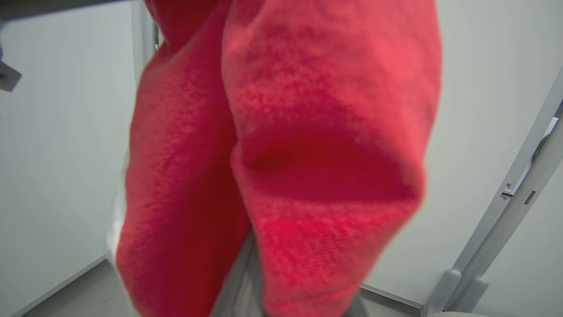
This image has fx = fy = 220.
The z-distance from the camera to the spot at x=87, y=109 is 475 millimetres.
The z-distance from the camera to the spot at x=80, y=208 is 516 millimetres.
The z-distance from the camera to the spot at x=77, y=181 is 495 millimetres.
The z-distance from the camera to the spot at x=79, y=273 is 552 millimetres.
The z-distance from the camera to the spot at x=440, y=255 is 569 millimetres.
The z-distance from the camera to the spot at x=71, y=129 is 455 millimetres.
